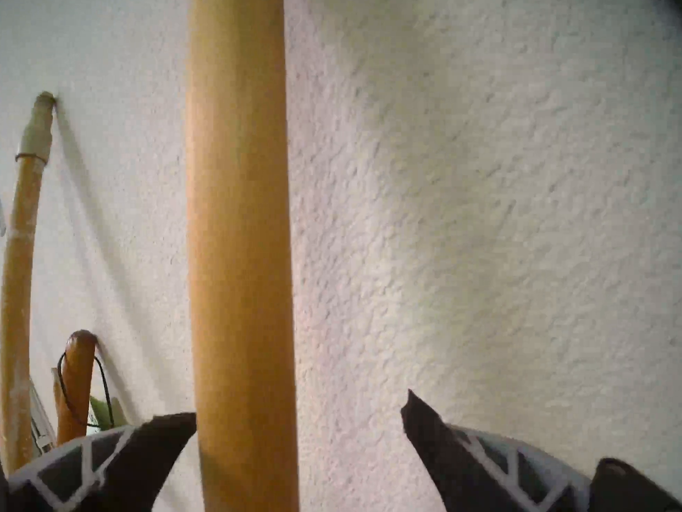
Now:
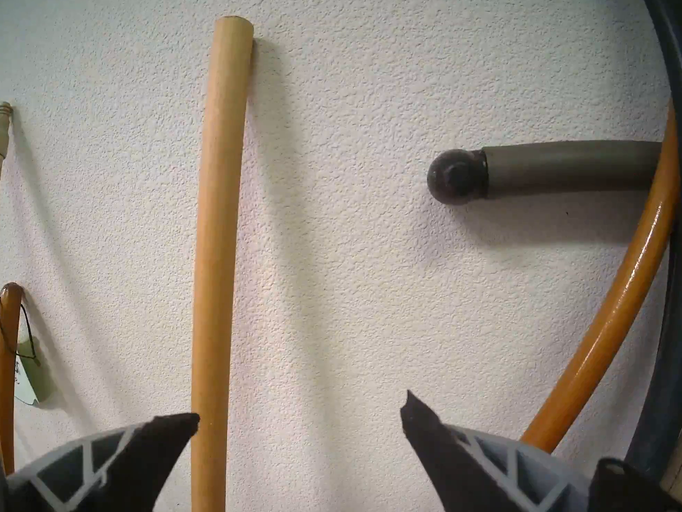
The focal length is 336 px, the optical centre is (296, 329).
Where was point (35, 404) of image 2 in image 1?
hidden
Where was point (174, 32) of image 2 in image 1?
out of view
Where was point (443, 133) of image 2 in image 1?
out of view
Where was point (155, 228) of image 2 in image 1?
hidden
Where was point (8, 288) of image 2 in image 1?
[76, 337]
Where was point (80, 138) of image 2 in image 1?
[125, 105]
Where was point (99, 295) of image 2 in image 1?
[173, 348]
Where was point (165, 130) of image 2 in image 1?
hidden
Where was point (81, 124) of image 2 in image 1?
[124, 83]
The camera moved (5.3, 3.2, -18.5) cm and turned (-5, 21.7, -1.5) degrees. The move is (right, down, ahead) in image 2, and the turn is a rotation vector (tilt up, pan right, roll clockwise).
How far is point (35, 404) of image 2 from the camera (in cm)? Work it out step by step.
In image 1: hidden, so can't triangulate
Estimated depth ~ 54.4 cm
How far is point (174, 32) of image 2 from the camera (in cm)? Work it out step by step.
In image 1: out of view, so can't triangulate
Estimated depth ~ 25.3 cm
